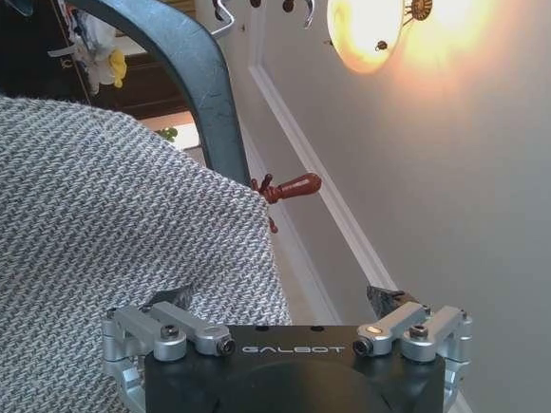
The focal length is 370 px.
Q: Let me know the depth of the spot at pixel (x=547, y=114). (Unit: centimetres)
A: around 149.5 centimetres
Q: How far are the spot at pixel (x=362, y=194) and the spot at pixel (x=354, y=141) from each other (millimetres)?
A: around 413 millimetres
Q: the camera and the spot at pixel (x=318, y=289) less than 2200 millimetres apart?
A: no
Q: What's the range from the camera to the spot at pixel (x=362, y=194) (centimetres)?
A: around 292.7 centimetres
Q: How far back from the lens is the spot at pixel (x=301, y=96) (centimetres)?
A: around 344.3 centimetres
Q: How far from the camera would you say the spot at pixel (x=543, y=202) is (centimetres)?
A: around 160.4 centimetres
